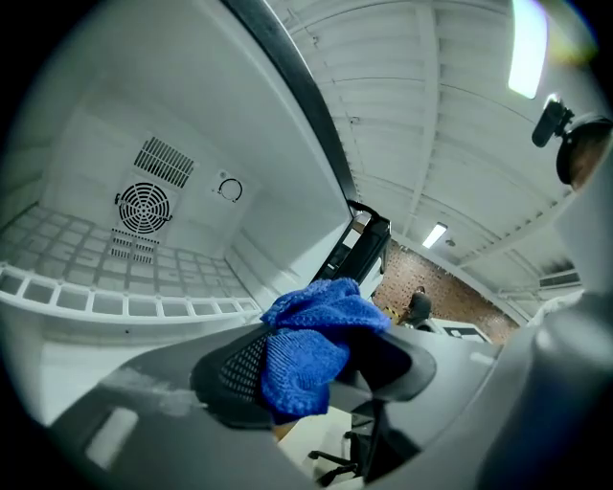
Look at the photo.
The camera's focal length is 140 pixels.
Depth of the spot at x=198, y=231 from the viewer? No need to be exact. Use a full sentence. The depth of the spot at x=198, y=231 is 23 centimetres.
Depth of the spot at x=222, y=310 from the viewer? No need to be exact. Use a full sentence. The depth of the spot at x=222, y=310 is 16 centimetres.
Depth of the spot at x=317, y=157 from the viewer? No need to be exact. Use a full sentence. The depth of the spot at x=317, y=157 is 10 centimetres.
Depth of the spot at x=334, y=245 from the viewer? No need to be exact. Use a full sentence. The depth of the spot at x=334, y=245 is 20 centimetres.
